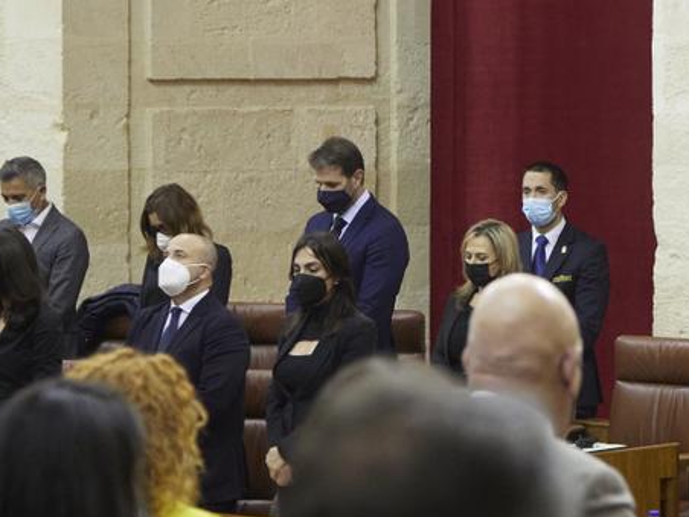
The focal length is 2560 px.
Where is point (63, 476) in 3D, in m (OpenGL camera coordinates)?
(-0.33, -0.25, -3.03)

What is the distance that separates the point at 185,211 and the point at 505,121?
247 cm

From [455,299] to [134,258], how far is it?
8.29 feet

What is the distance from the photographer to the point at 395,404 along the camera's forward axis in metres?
1.77

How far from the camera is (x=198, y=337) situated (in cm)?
825

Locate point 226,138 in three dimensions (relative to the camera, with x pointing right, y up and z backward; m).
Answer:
(-0.53, 0.54, -11.64)

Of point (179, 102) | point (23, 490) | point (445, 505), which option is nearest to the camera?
point (445, 505)

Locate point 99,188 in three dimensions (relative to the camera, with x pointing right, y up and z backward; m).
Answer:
(-1.06, 0.31, -11.22)

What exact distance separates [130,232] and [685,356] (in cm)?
319

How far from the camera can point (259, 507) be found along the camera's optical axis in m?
8.40

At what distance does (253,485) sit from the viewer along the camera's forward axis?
343 inches

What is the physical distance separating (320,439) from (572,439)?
22.3 feet

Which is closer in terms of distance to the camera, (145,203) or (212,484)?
(212,484)

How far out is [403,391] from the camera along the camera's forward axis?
70.6 inches

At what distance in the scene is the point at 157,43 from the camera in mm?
11391

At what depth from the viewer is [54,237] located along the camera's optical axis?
34.4 feet

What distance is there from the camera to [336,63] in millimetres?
11918

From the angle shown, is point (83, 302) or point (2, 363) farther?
point (83, 302)

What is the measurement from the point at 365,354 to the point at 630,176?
357cm

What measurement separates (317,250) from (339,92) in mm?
3789

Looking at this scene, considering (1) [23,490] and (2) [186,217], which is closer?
(1) [23,490]

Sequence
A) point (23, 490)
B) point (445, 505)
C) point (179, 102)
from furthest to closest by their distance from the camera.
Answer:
1. point (179, 102)
2. point (23, 490)
3. point (445, 505)

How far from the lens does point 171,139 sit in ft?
37.6
